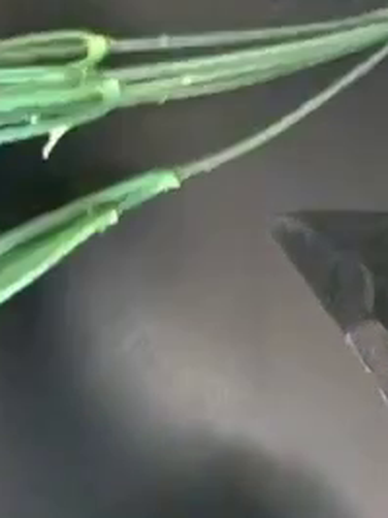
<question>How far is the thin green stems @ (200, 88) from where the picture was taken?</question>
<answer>13.0 cm</answer>
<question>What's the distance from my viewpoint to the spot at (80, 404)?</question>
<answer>12.9 cm</answer>
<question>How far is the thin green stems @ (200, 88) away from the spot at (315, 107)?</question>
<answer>3.3 cm</answer>
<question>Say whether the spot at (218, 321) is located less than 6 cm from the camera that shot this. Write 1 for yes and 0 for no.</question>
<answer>0</answer>
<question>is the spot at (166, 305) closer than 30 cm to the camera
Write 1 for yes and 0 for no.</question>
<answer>1</answer>
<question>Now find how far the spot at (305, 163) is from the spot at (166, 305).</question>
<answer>4.8 cm</answer>
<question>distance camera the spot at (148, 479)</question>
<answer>13.8 cm</answer>
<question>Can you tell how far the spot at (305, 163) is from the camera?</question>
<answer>14.9 cm</answer>
